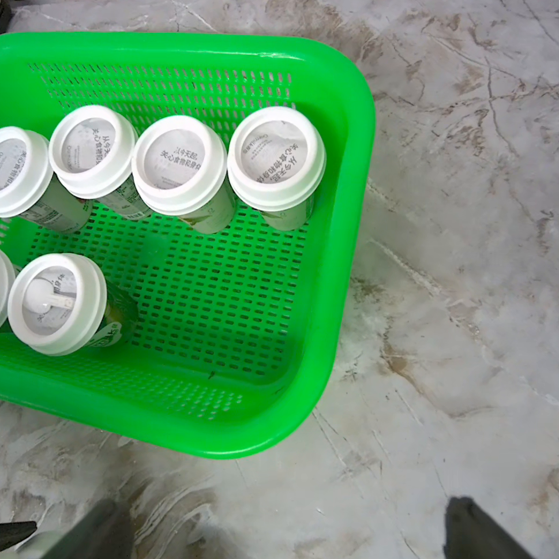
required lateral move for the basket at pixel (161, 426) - Left
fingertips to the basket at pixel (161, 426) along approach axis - 10.8 centimeters
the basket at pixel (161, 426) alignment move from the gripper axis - Left: 7.5 centimeters, down: 7.6 centimeters
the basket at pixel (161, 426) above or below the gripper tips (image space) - Above
